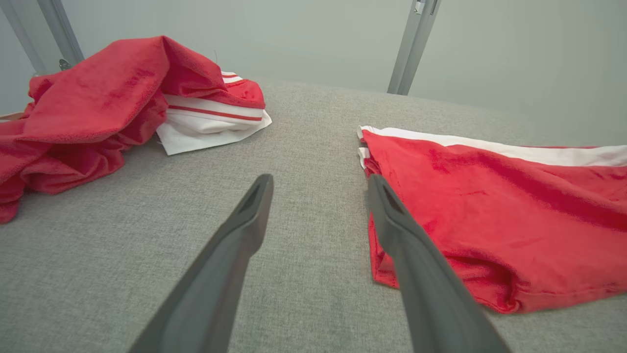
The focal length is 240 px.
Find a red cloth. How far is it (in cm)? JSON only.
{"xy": [94, 114], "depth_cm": 17.8}
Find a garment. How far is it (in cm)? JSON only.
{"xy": [517, 207], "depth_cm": 20.7}
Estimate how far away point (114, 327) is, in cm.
13.0
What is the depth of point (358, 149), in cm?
25.5
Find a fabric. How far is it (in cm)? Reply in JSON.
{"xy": [103, 241], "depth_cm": 16.2}
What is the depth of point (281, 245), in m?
0.17
